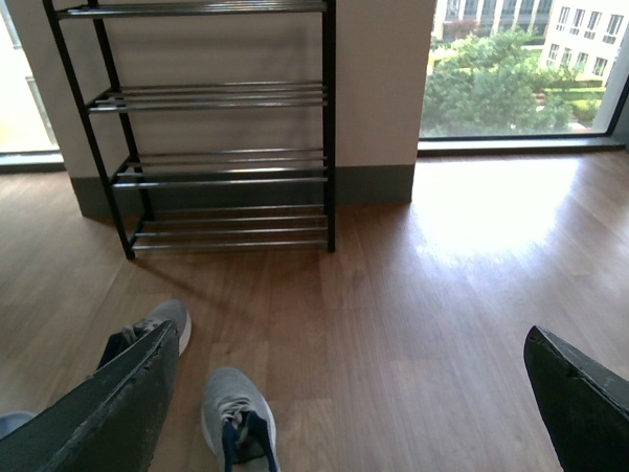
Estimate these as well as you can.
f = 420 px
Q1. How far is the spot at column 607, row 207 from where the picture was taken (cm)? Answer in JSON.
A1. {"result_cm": 119.0}

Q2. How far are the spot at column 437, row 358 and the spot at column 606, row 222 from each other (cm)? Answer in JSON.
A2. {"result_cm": 73.3}

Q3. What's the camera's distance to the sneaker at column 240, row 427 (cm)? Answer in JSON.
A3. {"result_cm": 55.1}

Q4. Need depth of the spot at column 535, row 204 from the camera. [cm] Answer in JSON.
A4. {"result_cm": 121.5}

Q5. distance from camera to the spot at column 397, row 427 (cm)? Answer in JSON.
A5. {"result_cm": 63.4}

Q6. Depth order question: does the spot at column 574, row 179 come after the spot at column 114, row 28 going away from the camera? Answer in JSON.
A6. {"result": true}

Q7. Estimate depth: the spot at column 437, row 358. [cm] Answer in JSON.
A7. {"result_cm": 74.0}

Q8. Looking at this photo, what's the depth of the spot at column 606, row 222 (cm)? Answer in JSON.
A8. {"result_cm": 111.7}

